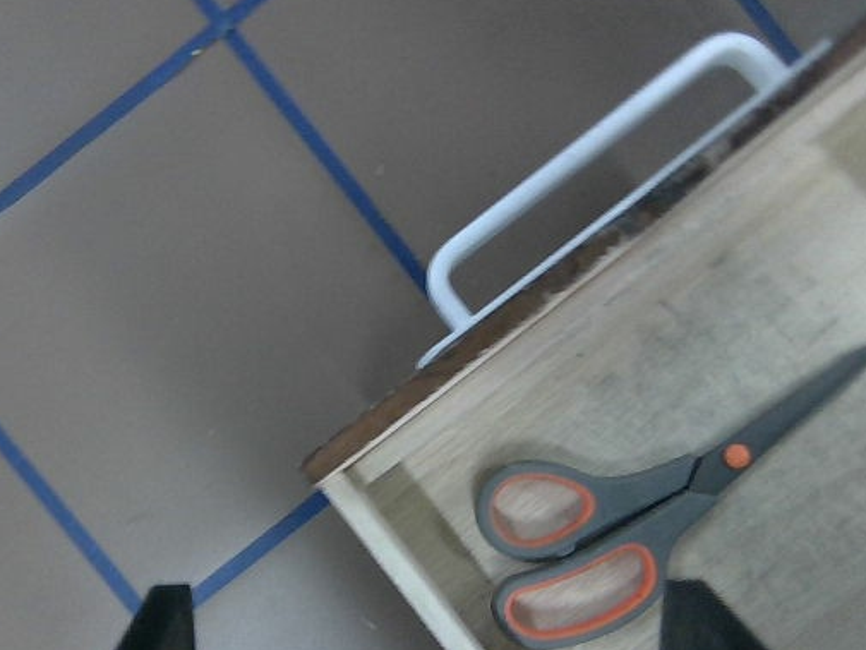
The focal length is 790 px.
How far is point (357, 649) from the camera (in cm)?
44.5
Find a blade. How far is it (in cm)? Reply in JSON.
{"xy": [721, 467], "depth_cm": 33.9}
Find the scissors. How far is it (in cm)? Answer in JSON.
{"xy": [537, 510], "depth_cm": 34.1}
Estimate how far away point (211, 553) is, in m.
0.445
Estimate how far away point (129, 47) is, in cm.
45.8
